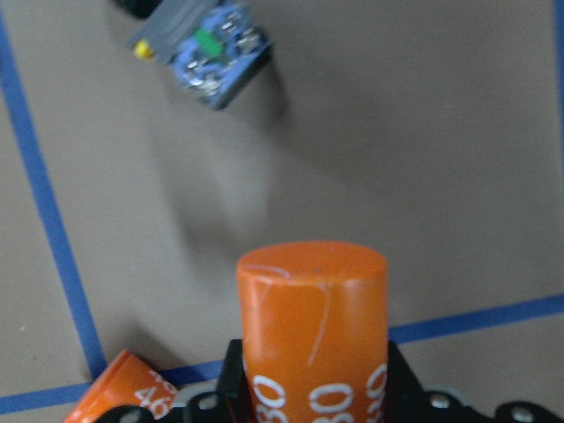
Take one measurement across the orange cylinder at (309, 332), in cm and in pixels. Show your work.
Actual span ≈ 4.5 cm
Endpoints: (242, 332), (386, 332)
Span in pixels = 386 - 242 = 144 px
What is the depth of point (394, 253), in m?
0.19
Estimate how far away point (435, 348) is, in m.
0.20
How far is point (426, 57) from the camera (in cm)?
17.5
